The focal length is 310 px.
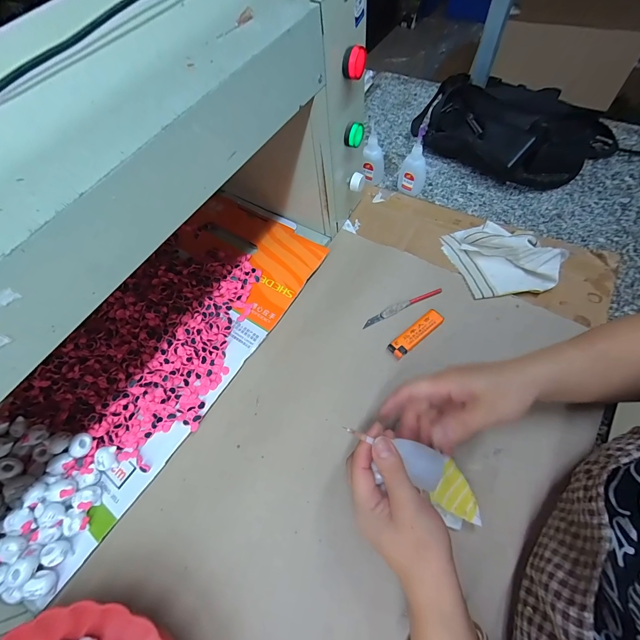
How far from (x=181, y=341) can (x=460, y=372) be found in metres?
0.337

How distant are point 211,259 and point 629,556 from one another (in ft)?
1.754

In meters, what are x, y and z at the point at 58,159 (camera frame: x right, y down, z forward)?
(-0.166, -0.102, 0.197)

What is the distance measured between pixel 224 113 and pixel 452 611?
39.6 centimetres

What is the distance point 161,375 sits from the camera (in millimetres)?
398

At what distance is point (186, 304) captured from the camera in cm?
43.7

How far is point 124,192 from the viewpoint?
194 millimetres

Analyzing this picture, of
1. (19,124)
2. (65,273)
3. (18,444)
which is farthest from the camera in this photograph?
(18,444)

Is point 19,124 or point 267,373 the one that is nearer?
point 19,124

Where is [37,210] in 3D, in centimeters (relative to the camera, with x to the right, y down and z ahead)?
(-16.0, -6.2, 17.5)

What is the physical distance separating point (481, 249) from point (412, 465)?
0.330 meters

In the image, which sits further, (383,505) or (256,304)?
(256,304)

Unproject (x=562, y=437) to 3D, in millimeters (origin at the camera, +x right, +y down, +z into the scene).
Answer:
(274, 133, 350)

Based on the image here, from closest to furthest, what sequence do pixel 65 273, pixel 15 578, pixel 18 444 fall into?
1. pixel 65 273
2. pixel 15 578
3. pixel 18 444

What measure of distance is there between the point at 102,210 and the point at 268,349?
261 millimetres

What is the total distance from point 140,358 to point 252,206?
0.302 metres

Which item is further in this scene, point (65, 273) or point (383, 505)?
point (383, 505)

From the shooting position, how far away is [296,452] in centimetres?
36.8

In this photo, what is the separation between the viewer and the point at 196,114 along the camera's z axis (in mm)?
212

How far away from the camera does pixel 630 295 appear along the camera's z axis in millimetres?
416

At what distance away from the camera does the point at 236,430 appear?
37.9 cm

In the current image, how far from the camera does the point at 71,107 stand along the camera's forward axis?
8.73 inches

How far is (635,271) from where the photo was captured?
1.414 ft
